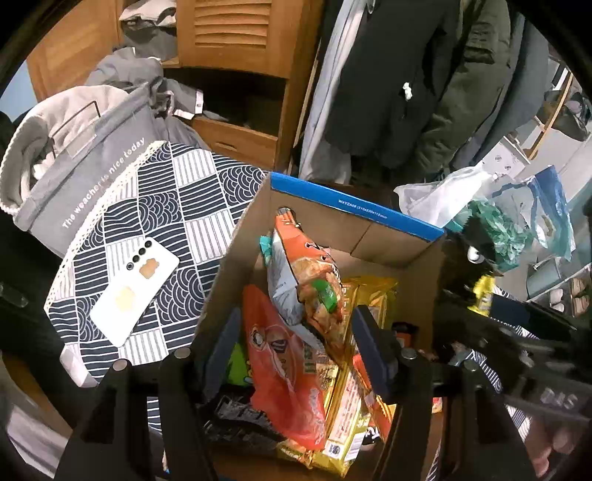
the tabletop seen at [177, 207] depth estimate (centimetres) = 31.8
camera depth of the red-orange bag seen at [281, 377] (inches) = 5.8
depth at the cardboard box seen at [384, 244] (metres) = 0.278
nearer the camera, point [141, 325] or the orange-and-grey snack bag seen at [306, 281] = orange-and-grey snack bag seen at [306, 281]
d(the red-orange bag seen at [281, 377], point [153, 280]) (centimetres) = 22.1
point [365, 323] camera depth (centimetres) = 9.8
